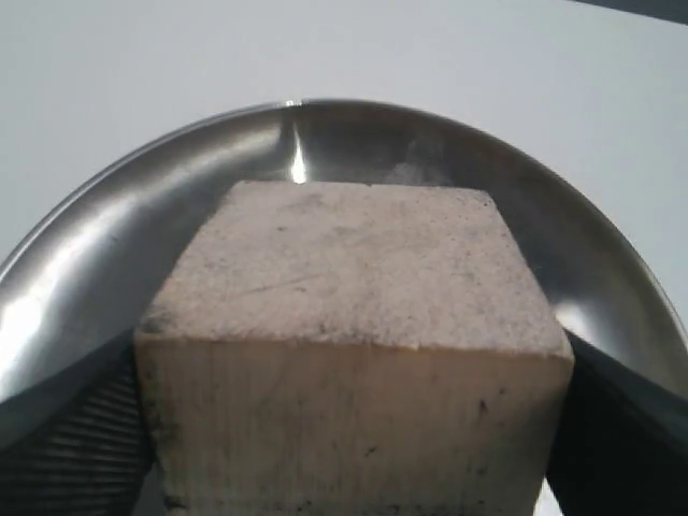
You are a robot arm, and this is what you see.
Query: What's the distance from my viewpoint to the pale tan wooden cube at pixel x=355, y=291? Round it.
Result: 10 centimeters
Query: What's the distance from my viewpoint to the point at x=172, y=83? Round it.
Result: 27 centimeters
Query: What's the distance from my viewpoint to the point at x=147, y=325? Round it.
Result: 9 centimeters
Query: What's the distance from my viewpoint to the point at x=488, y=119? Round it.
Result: 26 centimeters
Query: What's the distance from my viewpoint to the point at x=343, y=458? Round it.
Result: 10 centimeters
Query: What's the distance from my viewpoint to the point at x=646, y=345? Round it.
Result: 20 centimeters
